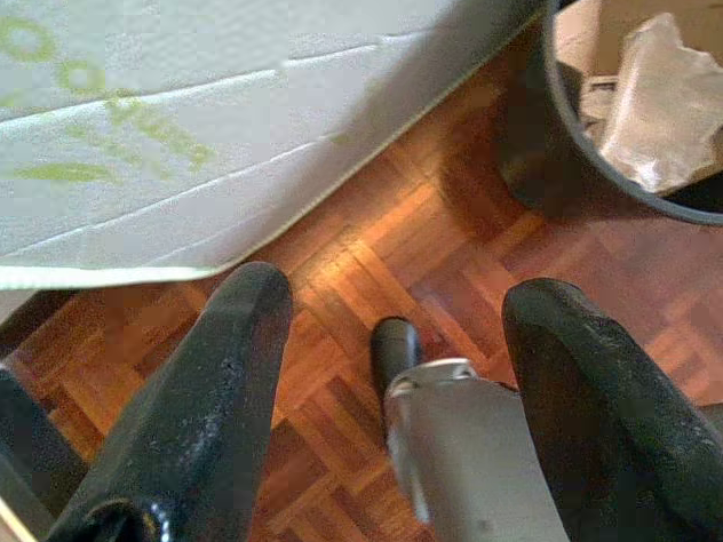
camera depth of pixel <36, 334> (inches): 25.4
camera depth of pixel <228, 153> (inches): 11.9
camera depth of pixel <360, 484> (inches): 24.9
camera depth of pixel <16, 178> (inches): 7.7
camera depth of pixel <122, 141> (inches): 8.7
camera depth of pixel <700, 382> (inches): 25.2
